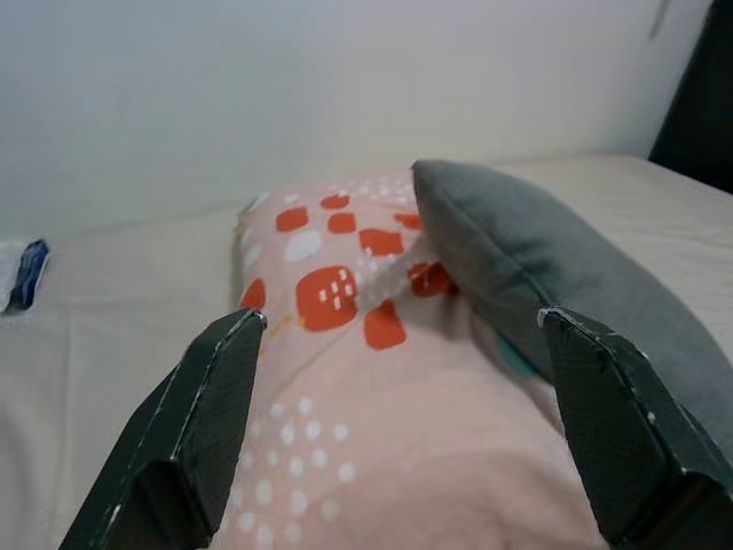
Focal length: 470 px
- Which sits in front relative to the camera, point (265, 509) or point (420, 253)?
(a) point (420, 253) (b) point (265, 509)
- b
- What's the depth to point (522, 450)?
(a) 361 mm (b) 218 mm (c) 986 mm (d) 597 mm
- a
- Report the depth value at point (238, 417).
(a) 57 mm (b) 92 mm (c) 148 mm
- b
- How far back from the lens is point (541, 387)?
(a) 1292 mm (b) 387 mm (c) 707 mm
- b
- depth of point (147, 516)
(a) 32 mm (b) 64 mm (c) 131 mm
- b
- Give me the depth of point (441, 495).
(a) 542 mm (b) 347 mm
- b
- Say how far point (265, 509) is from point (441, 495).
(a) 256 mm (b) 131 mm
- b
- How far is point (522, 450) located from point (238, 417)?
(a) 326 mm (b) 523 mm (c) 126 mm (d) 203 mm
- a
